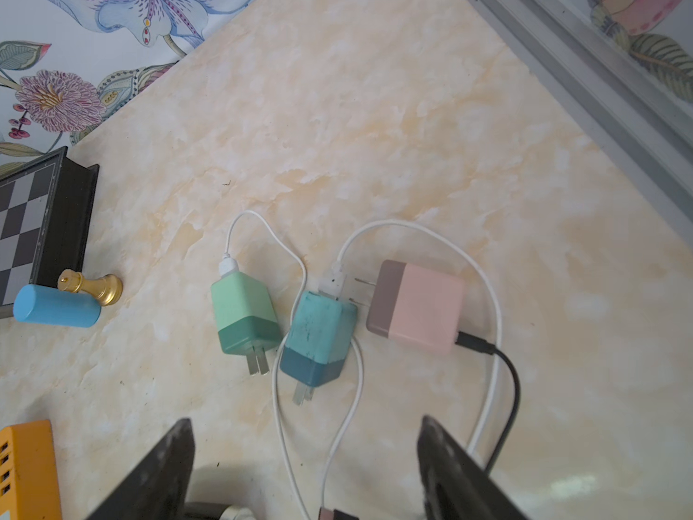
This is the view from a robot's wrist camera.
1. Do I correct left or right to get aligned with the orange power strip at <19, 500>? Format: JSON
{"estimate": "left"}
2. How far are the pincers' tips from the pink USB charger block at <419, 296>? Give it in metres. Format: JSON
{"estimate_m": 0.103}
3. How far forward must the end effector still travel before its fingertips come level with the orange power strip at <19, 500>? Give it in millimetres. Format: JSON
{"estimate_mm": 77}
